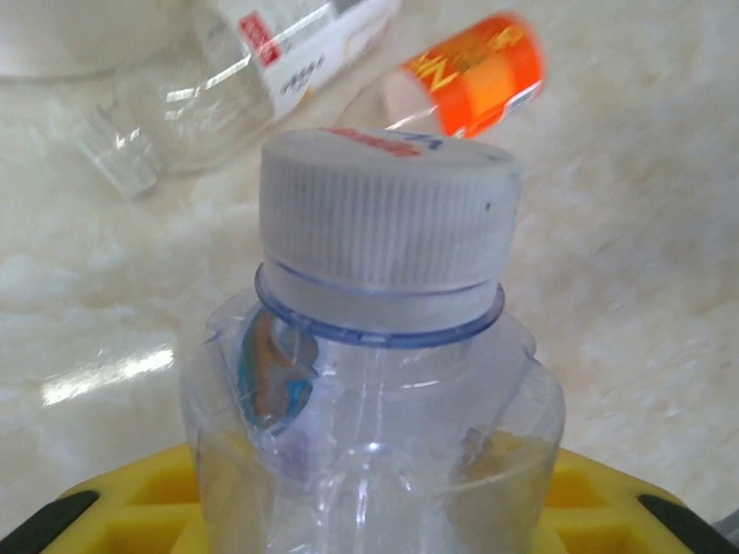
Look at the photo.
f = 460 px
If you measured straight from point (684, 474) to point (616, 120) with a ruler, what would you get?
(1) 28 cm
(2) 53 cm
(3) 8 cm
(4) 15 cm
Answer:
1
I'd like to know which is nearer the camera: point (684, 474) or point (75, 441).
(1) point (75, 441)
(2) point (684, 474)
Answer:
1
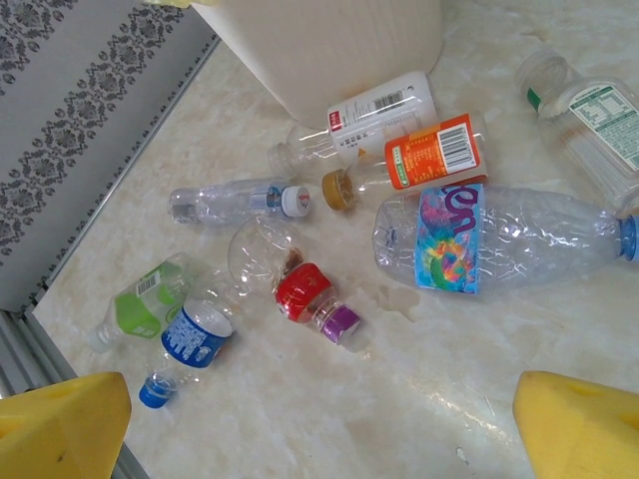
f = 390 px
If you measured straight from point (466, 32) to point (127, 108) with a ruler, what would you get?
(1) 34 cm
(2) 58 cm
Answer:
2
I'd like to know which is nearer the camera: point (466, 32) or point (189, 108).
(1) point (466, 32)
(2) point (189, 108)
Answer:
1
